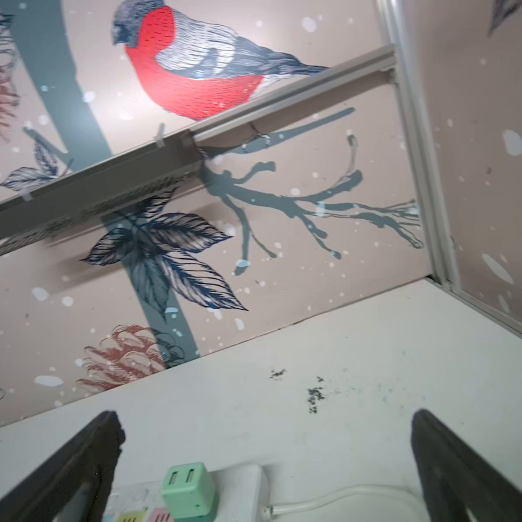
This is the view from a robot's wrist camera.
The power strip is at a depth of 0.325 m.
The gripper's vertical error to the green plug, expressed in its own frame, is 0.210 m down.
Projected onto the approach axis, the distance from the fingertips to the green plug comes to 0.086 m.
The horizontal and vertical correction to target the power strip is 0.143 m left and 0.290 m down.
